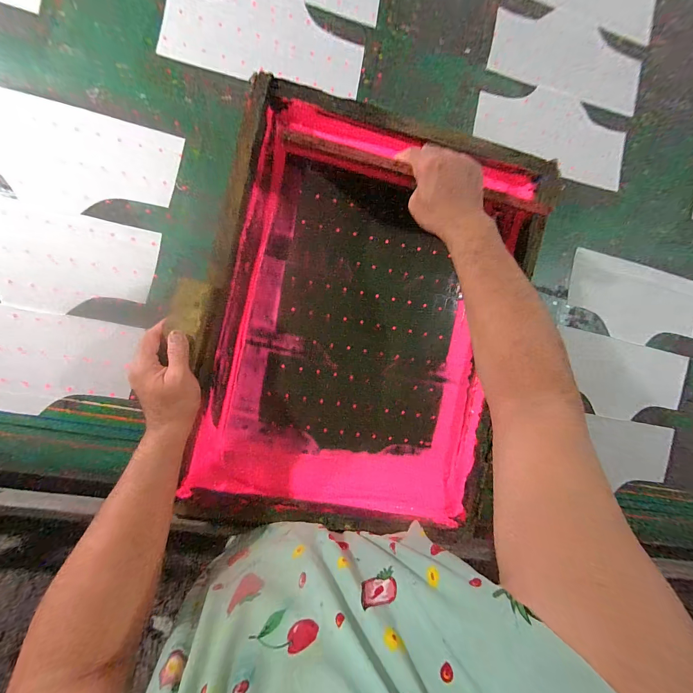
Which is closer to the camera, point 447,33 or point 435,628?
point 435,628

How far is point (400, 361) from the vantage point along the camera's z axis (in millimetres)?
527

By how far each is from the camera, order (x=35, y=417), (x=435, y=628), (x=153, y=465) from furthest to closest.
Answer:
1. (x=35, y=417)
2. (x=153, y=465)
3. (x=435, y=628)

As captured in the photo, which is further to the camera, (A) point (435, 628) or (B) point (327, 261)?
(B) point (327, 261)

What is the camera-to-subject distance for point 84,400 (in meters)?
0.459

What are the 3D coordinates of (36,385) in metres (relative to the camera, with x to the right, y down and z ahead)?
(-0.467, 0.059, 0.450)

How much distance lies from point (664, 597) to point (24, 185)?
2.719 feet

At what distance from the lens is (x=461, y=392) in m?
0.539

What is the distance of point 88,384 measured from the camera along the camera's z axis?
0.460 meters

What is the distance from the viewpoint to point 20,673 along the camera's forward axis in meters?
0.252

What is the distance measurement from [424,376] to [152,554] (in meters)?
0.443

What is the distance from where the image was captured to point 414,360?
0.529m

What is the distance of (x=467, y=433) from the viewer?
53.8 cm

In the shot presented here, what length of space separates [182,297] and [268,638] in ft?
1.279

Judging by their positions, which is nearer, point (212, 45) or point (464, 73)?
point (212, 45)

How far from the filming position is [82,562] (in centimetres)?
29.9

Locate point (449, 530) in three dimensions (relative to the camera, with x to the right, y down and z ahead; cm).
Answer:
(17.1, 30.6, 49.9)

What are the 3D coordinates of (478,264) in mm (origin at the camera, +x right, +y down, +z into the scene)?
(155, -96, 352)

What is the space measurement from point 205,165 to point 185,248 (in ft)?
0.448

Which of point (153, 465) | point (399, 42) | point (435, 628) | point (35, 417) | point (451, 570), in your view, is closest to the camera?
point (435, 628)

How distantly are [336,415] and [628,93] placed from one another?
83.4cm

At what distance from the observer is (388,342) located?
52.3 cm

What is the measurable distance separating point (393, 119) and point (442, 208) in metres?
0.219
